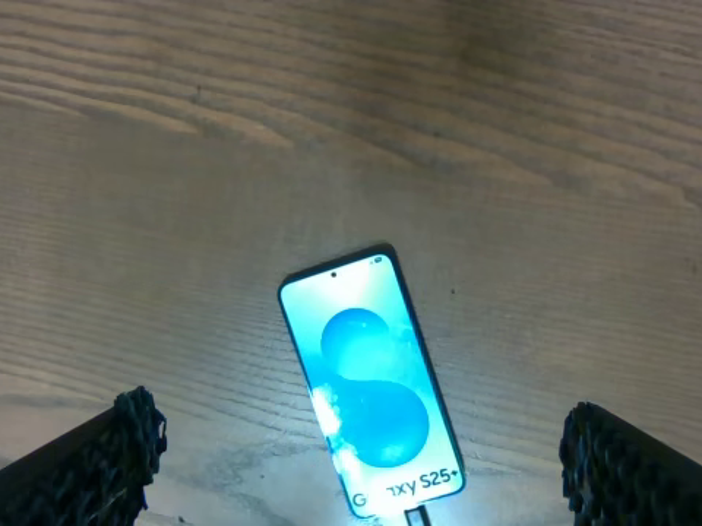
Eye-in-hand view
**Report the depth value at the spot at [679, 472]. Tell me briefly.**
Along the camera's viewing axis, the spot at [679, 472] is 65 millimetres out.

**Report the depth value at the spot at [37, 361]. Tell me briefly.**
Along the camera's viewing axis, the spot at [37, 361] is 312 millimetres out.

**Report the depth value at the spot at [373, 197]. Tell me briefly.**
Along the camera's viewing axis, the spot at [373, 197] is 295 millimetres out.

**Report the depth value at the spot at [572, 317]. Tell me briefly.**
Along the camera's viewing axis, the spot at [572, 317] is 291 millimetres out.

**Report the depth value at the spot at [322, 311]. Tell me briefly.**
Along the camera's viewing axis, the spot at [322, 311] is 291 millimetres out.

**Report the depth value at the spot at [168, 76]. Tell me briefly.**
Along the camera's viewing axis, the spot at [168, 76] is 299 millimetres out.

